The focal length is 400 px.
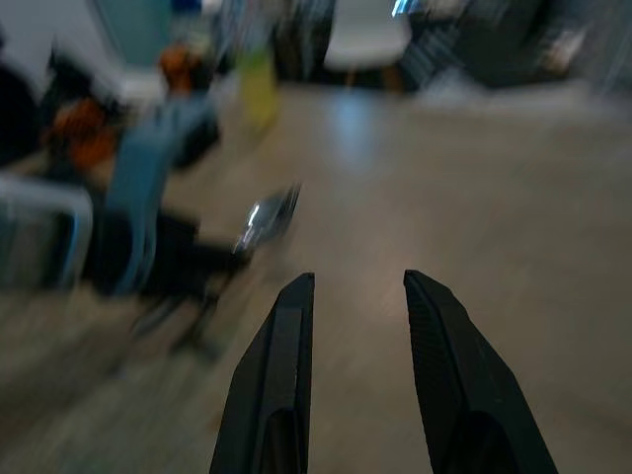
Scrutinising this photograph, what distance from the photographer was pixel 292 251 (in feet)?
1.216

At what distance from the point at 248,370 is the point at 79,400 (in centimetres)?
26.9

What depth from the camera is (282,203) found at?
16.78 inches

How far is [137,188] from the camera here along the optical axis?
0.760 ft

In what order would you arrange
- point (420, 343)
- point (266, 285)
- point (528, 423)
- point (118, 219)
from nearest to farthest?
1. point (528, 423)
2. point (420, 343)
3. point (118, 219)
4. point (266, 285)

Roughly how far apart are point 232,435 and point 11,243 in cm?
19.2

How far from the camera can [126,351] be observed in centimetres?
30.4

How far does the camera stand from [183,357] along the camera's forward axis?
294 millimetres

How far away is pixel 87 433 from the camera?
256 mm

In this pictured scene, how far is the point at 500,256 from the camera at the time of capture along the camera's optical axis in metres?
0.335

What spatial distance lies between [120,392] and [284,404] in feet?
0.863

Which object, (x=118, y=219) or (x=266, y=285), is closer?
(x=118, y=219)

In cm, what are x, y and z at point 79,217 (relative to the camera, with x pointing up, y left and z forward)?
(0.7, 12.8, 21.4)

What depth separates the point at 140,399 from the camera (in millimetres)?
271

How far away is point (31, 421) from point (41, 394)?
0.019m

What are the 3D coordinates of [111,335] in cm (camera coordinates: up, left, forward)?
(-8.4, 16.6, 31.8)

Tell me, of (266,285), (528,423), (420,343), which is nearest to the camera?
(528,423)

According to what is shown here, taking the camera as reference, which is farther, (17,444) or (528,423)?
(17,444)

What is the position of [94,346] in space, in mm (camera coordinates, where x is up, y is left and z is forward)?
(-90, 175, 311)

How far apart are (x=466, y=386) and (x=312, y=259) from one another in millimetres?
295

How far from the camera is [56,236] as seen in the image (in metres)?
0.208

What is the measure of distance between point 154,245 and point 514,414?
223 millimetres
